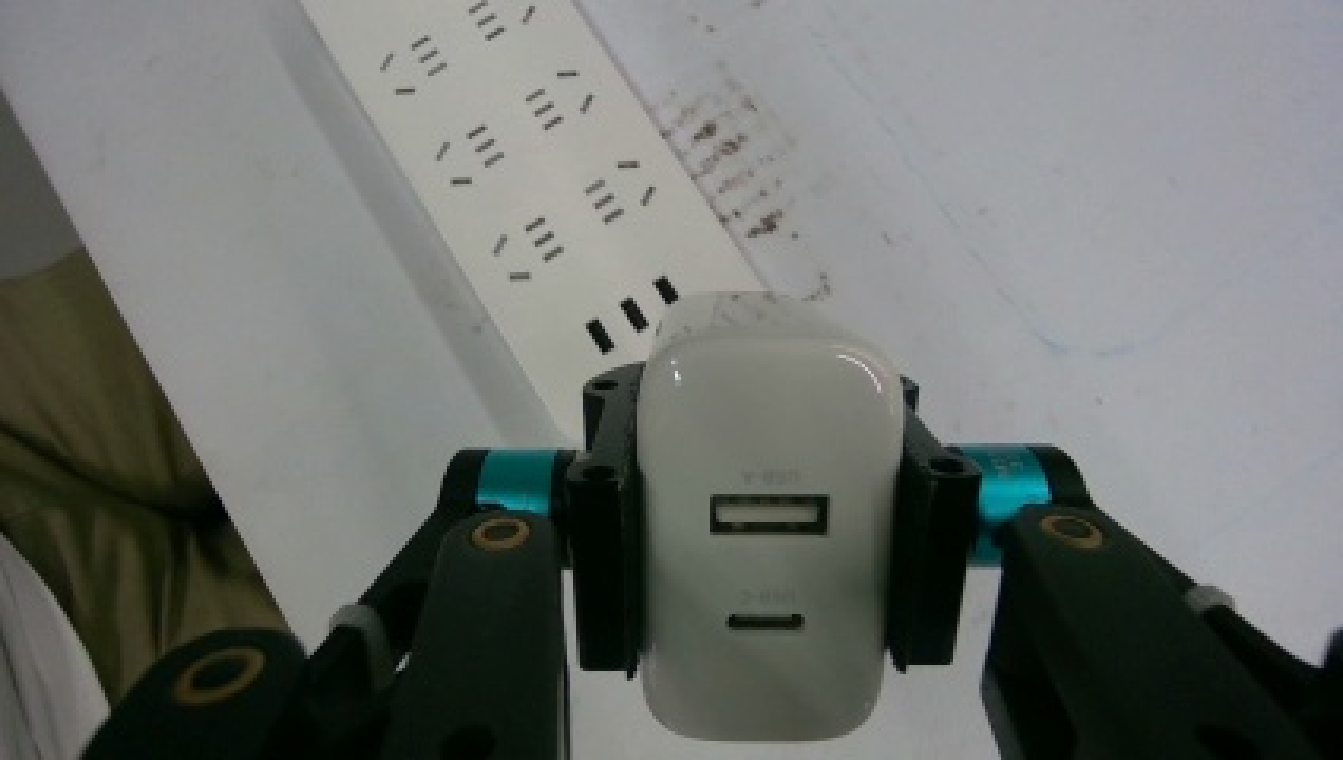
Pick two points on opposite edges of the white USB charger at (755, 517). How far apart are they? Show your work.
Real size ~ 3.0 cm
Edges: (644, 517), (888, 517)
Apparent size = 888 - 644 = 244 px
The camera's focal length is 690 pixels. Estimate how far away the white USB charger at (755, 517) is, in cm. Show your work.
Depth = focal length * real size / apparent size = 690 * 3.0 / 244 = 8.5 cm
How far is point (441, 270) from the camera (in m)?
0.275
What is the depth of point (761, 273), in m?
0.269
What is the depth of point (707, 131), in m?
0.277
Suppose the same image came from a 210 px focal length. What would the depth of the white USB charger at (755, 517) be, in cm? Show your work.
Depth = focal length * real size / apparent size = 210 * 3.0 / 244 = 2.6 cm
